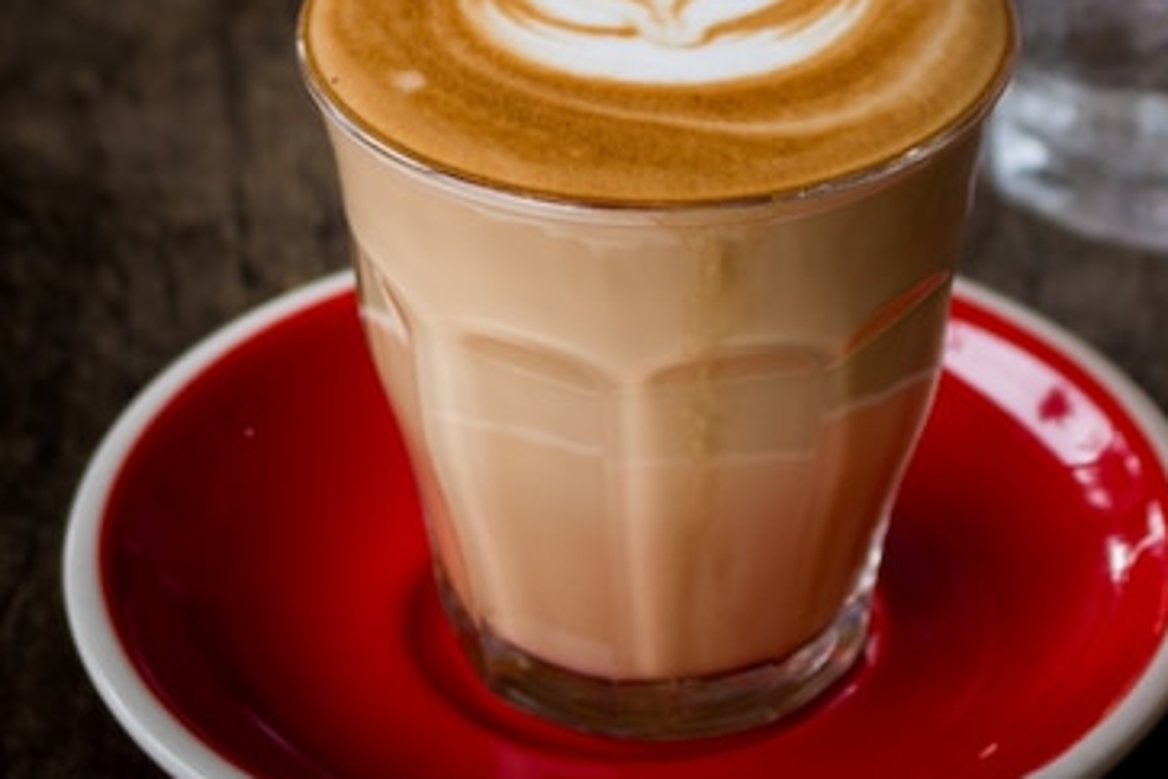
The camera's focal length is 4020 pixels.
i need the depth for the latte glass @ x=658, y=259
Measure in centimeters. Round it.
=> It's about 43 cm away.
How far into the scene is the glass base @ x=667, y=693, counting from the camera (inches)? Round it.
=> The camera is 19 in from the glass base @ x=667, y=693.
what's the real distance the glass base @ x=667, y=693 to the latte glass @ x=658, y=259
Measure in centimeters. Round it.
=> It's about 8 cm.
